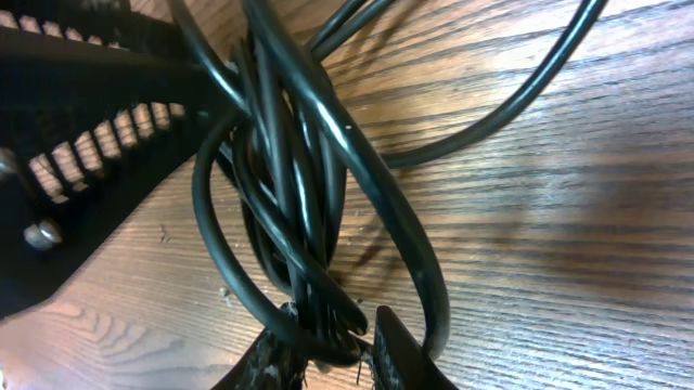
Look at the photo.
Point (683,261) is at a depth of 8.8 cm.
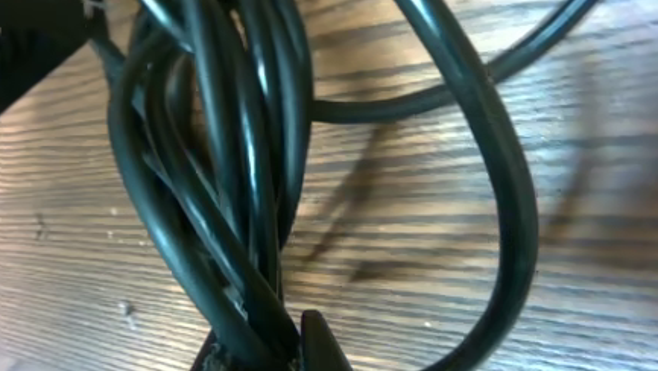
Point (260,116) is at a depth of 9.4 cm.
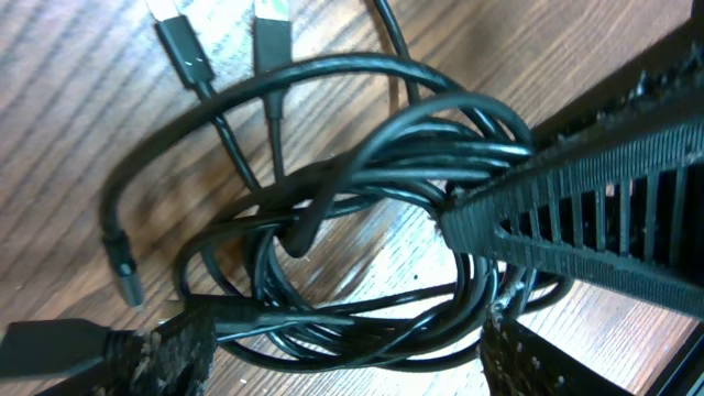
Point (680,141) is at a depth of 6.8 cm.
